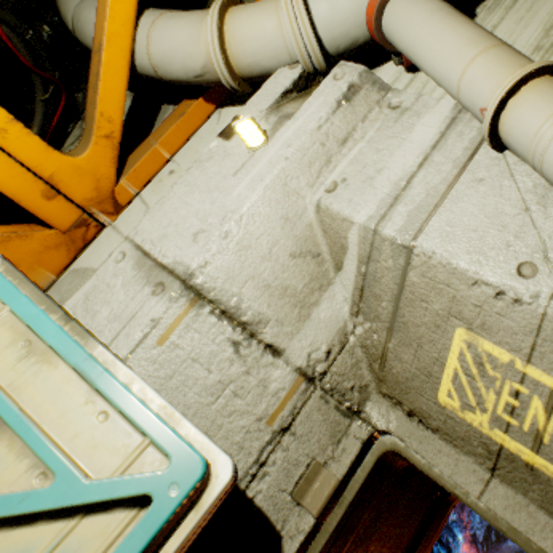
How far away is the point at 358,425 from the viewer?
2.59m

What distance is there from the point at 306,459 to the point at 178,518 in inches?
27.2

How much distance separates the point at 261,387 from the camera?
8.56 feet

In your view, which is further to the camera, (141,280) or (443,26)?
(141,280)

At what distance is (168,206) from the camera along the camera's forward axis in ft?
9.88

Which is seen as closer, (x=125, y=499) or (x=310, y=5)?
(x=125, y=499)

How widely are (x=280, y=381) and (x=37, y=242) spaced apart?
6.75 ft

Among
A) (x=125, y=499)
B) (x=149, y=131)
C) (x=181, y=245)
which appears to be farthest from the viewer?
(x=149, y=131)

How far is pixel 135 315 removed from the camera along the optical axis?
2707 millimetres

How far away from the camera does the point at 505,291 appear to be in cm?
196

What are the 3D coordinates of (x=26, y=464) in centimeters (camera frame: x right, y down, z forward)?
(-92, 68, 221)

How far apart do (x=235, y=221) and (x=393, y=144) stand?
93 cm

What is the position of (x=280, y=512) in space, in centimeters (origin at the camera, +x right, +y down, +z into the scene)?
(4, 106, 255)

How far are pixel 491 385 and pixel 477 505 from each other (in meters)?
0.56

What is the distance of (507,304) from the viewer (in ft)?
6.47

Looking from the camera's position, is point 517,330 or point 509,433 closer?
point 517,330

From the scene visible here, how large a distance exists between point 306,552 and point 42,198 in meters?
2.62

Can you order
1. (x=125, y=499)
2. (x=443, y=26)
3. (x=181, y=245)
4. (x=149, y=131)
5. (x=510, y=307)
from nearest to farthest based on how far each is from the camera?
(x=510, y=307) < (x=125, y=499) < (x=443, y=26) < (x=181, y=245) < (x=149, y=131)

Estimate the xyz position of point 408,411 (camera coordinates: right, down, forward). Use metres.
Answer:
(0.64, 0.62, 2.48)

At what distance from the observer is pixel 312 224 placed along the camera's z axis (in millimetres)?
2703

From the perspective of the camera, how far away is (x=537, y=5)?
116 inches

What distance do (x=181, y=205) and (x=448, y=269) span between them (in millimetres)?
1557

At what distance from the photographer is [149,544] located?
1981 mm
